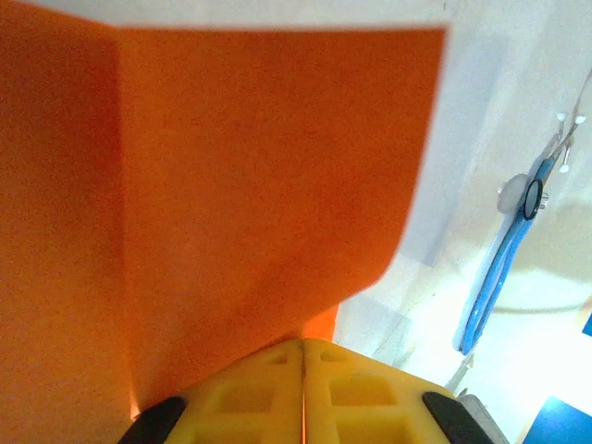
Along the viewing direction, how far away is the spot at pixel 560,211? about 56.5 centimetres
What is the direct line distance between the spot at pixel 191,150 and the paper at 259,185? about 1.7 centimetres
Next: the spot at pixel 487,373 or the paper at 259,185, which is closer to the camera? the paper at 259,185
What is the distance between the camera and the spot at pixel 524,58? about 18.6 centimetres
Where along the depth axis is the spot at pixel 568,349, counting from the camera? about 58.3 centimetres
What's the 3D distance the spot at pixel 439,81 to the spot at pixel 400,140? about 2.6 centimetres
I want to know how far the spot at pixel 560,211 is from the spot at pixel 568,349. about 22.5 centimetres
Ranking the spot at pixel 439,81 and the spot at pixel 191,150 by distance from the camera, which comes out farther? the spot at pixel 439,81
